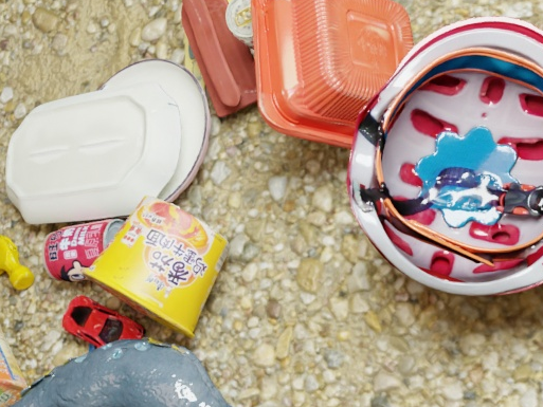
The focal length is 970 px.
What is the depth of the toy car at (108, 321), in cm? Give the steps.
Edges: (69, 303), (141, 339)
True span: about 9.2 cm
Span in the image = sqrt((141 - 69)^2 + (339 - 303)^2) = 80 px
Depth = focal length * true span / span in the image = 970 * 9.2 / 80 = 111.5 cm
